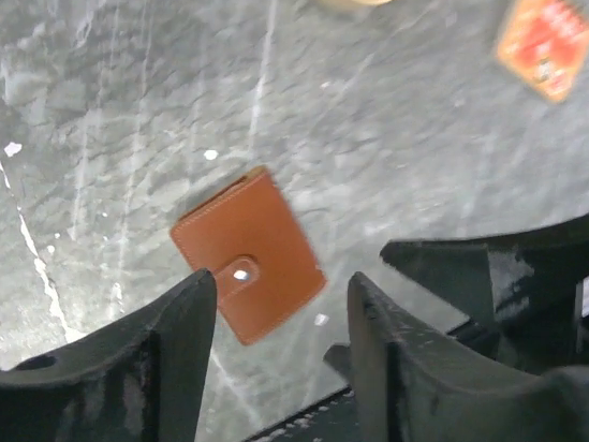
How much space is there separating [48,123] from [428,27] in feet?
0.925

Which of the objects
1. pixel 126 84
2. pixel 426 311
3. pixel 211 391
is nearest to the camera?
pixel 126 84

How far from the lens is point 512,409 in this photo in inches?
1.63

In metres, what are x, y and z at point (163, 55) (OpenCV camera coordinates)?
(-0.079, -0.100, 0.280)

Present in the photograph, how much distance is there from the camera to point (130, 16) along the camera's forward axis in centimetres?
26.7

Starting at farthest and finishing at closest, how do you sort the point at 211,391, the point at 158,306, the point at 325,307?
1. the point at 325,307
2. the point at 211,391
3. the point at 158,306

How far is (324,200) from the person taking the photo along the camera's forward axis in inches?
13.85

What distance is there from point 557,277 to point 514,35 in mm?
275

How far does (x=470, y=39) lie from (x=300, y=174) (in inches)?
7.51

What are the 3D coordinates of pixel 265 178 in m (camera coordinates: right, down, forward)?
(-0.019, -0.028, 0.309)

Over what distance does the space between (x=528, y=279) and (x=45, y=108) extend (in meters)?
0.268

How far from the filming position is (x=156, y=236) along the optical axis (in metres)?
0.300

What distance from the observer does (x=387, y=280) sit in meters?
0.397

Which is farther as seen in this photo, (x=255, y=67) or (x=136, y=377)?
(x=255, y=67)

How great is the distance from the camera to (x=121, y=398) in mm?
70

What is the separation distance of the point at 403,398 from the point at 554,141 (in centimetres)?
47.2

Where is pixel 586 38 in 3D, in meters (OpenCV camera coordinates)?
(0.279, -0.175, 0.436)

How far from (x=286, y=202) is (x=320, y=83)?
0.289 feet

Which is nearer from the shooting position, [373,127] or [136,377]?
[136,377]

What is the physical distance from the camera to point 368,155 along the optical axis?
1.186ft

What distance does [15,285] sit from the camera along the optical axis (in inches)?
10.59

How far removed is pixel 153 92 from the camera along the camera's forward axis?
282 mm
